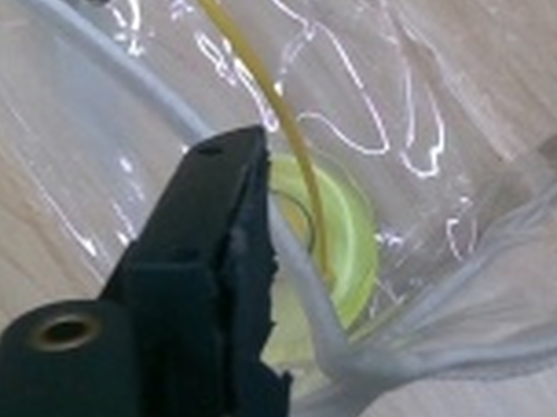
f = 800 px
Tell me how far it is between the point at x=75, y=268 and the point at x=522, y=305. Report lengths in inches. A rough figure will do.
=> 8 in
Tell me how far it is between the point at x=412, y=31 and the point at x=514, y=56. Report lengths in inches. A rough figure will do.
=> 2 in
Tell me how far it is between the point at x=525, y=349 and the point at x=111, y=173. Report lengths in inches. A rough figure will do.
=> 10 in
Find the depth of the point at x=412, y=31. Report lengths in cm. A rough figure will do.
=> 40 cm
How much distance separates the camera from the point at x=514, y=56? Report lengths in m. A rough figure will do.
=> 0.40 m
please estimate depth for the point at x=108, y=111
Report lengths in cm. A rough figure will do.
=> 36 cm
